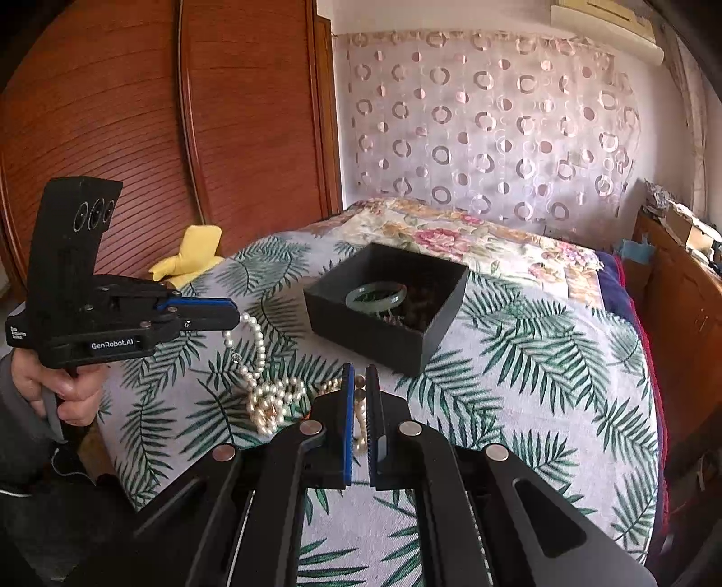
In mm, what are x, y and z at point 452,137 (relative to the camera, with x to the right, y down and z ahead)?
(677, -1214, 1676)

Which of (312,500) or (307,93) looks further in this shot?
(307,93)

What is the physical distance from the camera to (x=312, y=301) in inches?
10.41

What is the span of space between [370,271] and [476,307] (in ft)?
0.458

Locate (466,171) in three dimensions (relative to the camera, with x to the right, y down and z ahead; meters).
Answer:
(0.785, -0.981, 1.772)

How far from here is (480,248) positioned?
107.6cm

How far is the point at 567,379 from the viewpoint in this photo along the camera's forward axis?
0.213 meters

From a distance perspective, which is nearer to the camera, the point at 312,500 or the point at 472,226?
the point at 312,500

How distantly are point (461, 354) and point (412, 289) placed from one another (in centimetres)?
10.4

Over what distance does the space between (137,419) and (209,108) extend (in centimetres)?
98.7

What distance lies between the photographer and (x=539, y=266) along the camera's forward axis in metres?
0.940

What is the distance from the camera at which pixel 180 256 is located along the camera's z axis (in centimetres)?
59.2

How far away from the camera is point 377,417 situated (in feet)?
0.275

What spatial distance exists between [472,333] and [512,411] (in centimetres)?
10.2

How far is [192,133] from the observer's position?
0.673 m

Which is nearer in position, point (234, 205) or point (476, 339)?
point (476, 339)

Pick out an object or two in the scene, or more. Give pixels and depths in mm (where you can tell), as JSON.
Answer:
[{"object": "pearl necklace", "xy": [257, 343]}, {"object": "yellowish bead necklace", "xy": [361, 416]}, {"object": "open black box", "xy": [375, 339], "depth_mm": 240}, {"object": "wooden wardrobe", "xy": [136, 113]}, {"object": "green bangle", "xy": [377, 296]}, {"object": "yellow cloth", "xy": [194, 253], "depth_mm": 622}]

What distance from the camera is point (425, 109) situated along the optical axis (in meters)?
1.640
